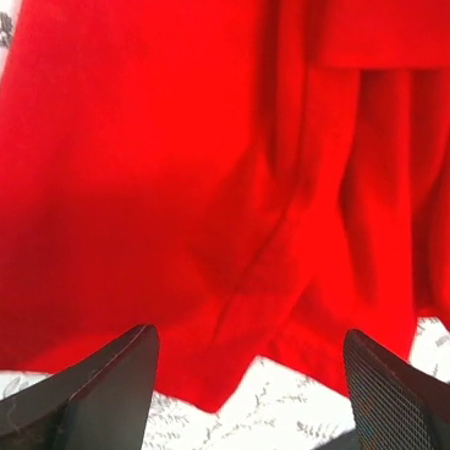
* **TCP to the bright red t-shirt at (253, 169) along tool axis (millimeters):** 44
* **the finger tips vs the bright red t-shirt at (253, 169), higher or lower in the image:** lower
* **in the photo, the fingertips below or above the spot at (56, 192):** below
